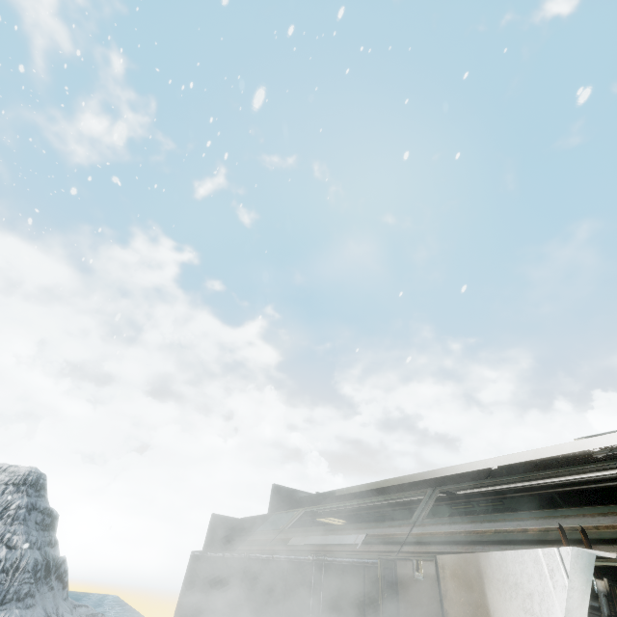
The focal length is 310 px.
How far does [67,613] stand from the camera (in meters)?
9.07

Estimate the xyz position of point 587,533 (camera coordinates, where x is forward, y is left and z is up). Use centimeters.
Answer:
(255, -231, -186)

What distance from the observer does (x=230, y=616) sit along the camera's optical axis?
5461 millimetres

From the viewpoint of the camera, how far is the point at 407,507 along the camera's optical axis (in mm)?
5727

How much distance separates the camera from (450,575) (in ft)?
8.65

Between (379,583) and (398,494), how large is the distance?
5.79 feet

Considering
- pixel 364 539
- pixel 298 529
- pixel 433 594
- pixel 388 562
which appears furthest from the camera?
pixel 298 529

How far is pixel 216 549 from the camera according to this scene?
25.6 feet

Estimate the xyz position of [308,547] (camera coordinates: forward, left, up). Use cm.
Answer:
(512, 1, -396)

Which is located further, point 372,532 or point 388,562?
point 372,532

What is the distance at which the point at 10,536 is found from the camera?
9336 mm

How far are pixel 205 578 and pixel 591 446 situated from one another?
26.3ft

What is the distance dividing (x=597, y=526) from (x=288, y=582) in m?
4.06

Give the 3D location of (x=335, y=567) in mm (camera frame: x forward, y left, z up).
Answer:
(3975, -354, -3335)

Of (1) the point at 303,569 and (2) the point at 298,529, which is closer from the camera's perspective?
(1) the point at 303,569

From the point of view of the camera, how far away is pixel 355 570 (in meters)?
3.71

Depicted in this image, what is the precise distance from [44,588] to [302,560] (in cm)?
1009

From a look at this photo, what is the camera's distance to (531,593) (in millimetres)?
1944

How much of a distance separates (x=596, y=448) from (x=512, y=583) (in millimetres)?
3796

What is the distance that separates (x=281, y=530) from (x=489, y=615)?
524cm

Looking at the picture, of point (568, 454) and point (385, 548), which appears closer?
point (385, 548)

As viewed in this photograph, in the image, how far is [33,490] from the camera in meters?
10.9

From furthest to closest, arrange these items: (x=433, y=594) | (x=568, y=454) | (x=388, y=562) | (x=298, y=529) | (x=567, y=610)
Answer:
1. (x=298, y=529)
2. (x=568, y=454)
3. (x=388, y=562)
4. (x=433, y=594)
5. (x=567, y=610)
